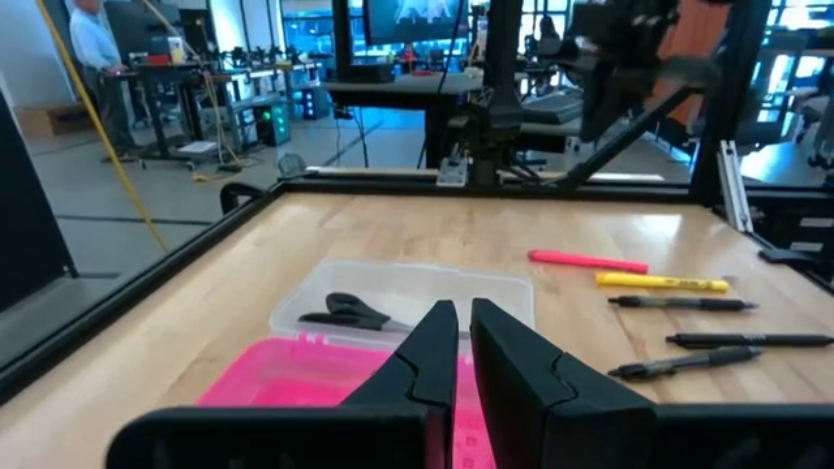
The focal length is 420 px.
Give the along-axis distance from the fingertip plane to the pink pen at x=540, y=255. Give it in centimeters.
38.2 cm

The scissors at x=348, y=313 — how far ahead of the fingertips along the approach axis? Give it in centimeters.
24.5 cm

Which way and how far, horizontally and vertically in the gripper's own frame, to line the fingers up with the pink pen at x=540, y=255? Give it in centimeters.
13.5 cm right, 14.0 cm down

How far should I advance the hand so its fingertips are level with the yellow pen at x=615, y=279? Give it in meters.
0.322 m

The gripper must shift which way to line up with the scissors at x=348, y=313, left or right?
left

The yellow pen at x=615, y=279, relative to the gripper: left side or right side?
right

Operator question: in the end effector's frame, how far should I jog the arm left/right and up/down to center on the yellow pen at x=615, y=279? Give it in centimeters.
20.3 cm right, 14.3 cm down

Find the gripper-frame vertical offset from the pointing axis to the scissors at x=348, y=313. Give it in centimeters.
14.1 cm down

